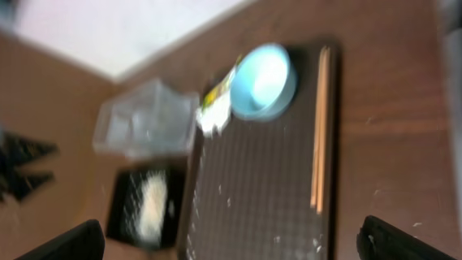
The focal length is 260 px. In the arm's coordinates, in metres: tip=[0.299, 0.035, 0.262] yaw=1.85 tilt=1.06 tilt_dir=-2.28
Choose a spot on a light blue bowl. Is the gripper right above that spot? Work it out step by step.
Light blue bowl: at (265, 77)
Where the gripper would land: (408, 250)
Gap right in the picture ≈ -0.150 m
Gap up in the picture ≈ 0.284 m
Picture right, in the arm's axes = (cos(yaw), sin(yaw)) = (cos(1.85), sin(1.85)) = (-0.276, 0.961)
Picture up, in the arm's axes = (-sin(yaw), cos(yaw)) = (-0.961, -0.276)
Move = gap right × picture right + gap up × picture up = -0.150 × (-0.276, 0.961) + 0.284 × (-0.961, -0.276) = (-0.232, -0.223) m
Target = tip + move = (0.299, 0.035) + (-0.232, -0.223) = (0.067, -0.188) m
Length of the move = √((-0.232)² + (-0.223)²) = 0.322 m
Lined up (within 0.02 m)? 0.322 ≥ 0.02, so no
